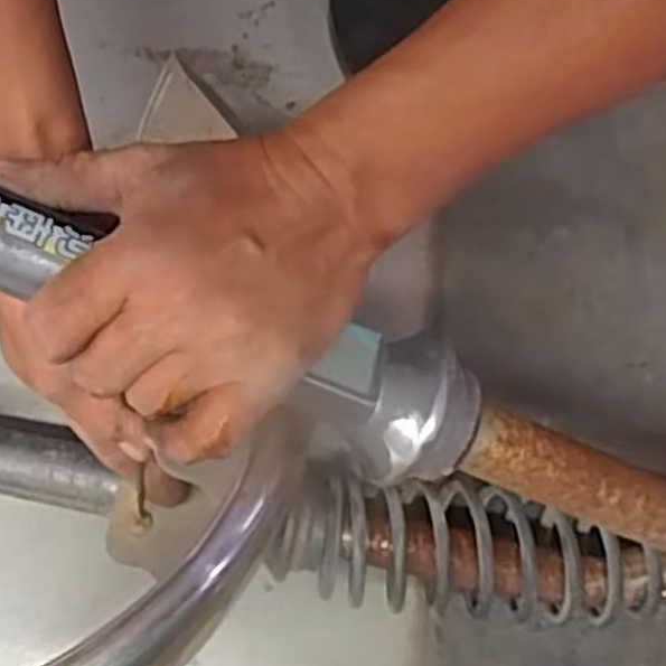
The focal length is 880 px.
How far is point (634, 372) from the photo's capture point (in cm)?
58.5

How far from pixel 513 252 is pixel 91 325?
1.165ft

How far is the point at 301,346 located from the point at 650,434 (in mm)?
334

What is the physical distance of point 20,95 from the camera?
35.7cm

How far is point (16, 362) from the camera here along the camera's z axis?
0.376 metres

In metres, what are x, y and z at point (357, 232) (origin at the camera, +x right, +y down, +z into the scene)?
(0.007, -0.038, 0.332)

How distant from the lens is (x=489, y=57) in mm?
313

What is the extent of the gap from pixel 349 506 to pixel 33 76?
266mm

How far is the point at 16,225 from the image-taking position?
308 mm

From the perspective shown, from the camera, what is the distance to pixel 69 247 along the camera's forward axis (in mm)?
314

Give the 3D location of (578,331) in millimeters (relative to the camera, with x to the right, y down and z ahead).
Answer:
(149, -1, 586)

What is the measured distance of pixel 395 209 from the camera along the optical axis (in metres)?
0.334

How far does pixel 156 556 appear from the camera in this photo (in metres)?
0.444

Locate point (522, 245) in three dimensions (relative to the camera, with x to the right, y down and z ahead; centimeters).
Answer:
(11.7, -5.7, 59.3)

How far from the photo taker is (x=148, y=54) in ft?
1.932
